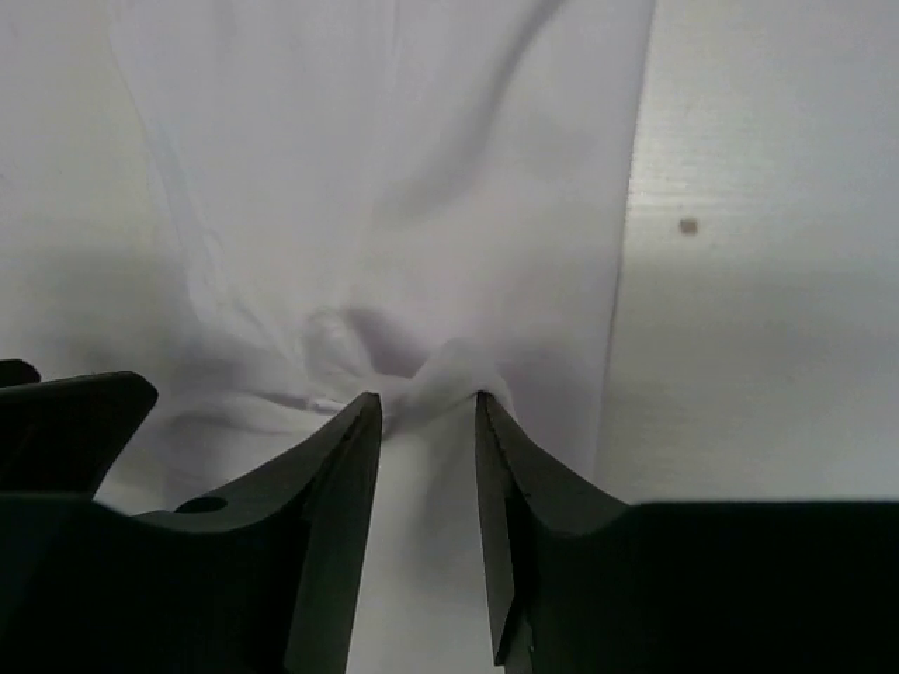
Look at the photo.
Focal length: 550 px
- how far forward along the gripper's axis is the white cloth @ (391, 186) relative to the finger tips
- 10.4cm
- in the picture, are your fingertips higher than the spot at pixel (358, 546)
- yes
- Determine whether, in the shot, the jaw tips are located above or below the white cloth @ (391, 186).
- below
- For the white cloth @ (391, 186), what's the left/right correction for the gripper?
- 1.8cm to the left
